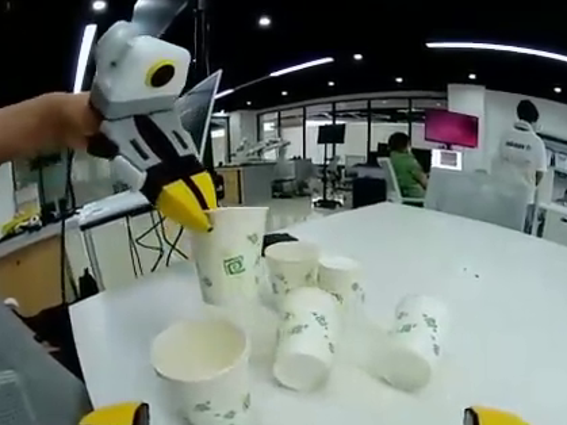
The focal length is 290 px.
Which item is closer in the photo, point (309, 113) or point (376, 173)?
point (376, 173)

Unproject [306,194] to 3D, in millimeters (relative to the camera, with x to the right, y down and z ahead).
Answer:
(403, -327, 5076)

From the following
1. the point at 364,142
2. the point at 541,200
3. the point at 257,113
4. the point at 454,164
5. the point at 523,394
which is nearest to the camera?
the point at 523,394

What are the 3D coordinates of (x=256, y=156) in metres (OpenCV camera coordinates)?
(-0.499, -1.044, 5.204)

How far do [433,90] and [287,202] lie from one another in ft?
11.624

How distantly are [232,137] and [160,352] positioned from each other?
5850 millimetres

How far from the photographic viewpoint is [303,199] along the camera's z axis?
510.1cm

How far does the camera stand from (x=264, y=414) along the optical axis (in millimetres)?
202

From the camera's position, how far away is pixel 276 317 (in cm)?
36.4

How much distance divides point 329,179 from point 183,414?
16.123 ft

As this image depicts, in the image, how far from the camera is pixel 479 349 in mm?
256

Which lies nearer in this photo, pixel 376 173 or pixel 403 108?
pixel 376 173

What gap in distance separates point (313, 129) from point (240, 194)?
2.033 meters

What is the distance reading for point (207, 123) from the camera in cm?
54.6

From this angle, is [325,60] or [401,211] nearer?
[401,211]

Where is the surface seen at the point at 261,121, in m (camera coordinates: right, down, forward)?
(-0.465, -1.935, 5.802)

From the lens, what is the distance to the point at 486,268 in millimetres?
492

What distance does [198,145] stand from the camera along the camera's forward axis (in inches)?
22.11

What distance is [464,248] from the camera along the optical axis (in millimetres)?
611

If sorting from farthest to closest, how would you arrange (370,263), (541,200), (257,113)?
(257,113) → (541,200) → (370,263)

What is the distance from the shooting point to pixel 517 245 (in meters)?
0.645

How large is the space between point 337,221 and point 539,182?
2078mm

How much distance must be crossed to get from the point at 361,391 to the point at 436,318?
103mm
